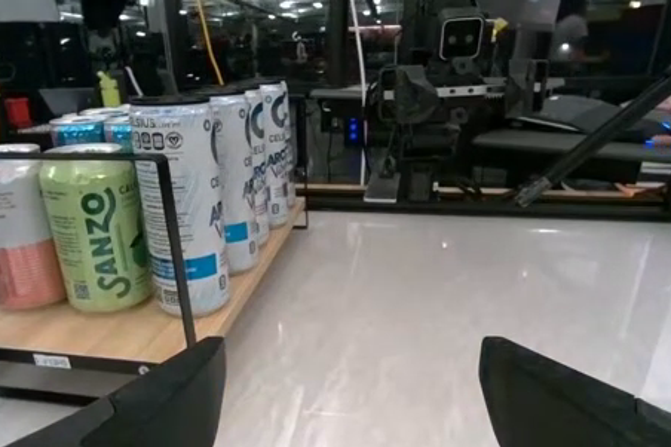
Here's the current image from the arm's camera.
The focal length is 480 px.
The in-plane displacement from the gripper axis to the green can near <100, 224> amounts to 16 cm left and 3 cm down.
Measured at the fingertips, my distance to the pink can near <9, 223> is 33 cm.
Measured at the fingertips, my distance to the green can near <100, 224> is 29 cm.
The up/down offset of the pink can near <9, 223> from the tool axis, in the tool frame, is 3 cm down.
